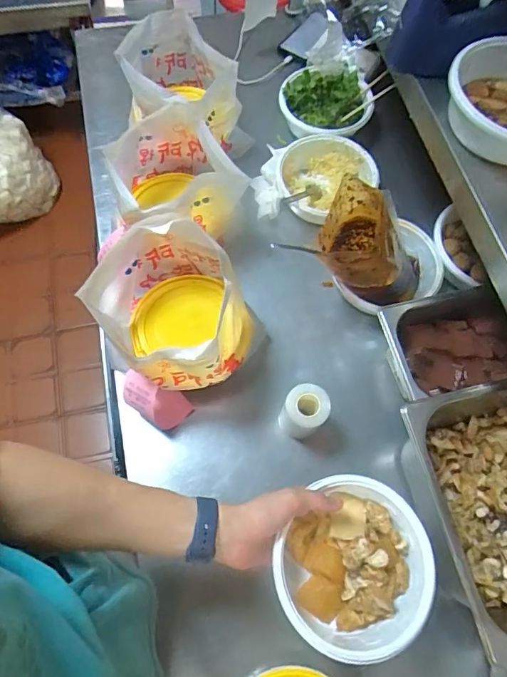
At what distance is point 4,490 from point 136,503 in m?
0.11

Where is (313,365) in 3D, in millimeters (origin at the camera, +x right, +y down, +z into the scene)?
(92, 41, 695)

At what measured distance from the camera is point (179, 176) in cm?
74.2

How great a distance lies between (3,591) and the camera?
10.96 inches

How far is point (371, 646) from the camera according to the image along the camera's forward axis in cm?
45.5

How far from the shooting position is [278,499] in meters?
0.46

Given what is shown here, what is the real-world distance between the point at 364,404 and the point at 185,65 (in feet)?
2.20

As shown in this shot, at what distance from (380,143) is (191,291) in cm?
52.6

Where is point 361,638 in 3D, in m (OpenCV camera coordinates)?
(0.113, 0.313, 0.475)

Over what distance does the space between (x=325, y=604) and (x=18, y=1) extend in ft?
5.95

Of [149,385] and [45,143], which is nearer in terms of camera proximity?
[149,385]

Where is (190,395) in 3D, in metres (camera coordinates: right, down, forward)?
(-0.099, 0.089, 0.712)

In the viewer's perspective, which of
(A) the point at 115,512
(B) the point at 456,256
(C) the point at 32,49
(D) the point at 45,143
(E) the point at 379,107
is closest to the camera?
(A) the point at 115,512

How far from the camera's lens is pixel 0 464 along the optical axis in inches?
14.33

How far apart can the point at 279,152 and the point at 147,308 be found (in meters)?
0.39

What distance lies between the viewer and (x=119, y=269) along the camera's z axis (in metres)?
0.58

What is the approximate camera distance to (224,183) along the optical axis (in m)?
0.65

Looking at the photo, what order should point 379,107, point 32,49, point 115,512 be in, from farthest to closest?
point 32,49 → point 379,107 → point 115,512

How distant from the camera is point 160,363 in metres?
0.55

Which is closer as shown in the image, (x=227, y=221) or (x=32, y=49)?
(x=227, y=221)

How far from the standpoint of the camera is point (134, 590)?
45.6cm

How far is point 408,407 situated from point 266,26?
2.802ft
